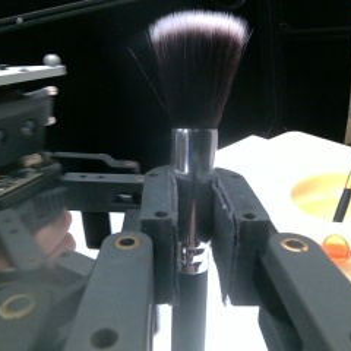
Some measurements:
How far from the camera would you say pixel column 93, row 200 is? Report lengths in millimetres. 179
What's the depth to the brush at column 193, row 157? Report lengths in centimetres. 8.1
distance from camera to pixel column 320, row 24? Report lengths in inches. 47.5
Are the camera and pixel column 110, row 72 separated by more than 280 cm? No
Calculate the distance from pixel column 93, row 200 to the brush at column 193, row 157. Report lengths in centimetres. 11.3
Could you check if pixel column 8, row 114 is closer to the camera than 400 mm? Yes
